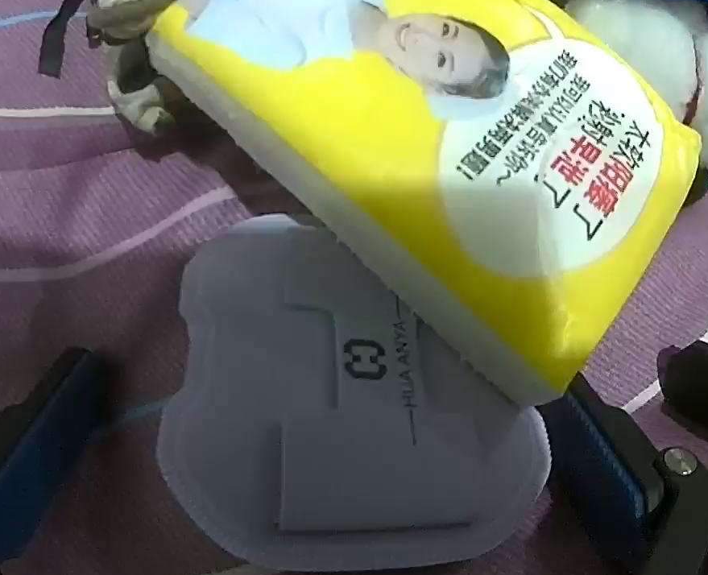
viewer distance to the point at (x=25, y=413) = 3 in
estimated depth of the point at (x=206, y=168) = 4 in
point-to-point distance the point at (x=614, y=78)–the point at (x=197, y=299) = 3 in
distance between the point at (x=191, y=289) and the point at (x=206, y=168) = 2 in
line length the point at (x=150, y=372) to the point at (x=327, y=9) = 3 in
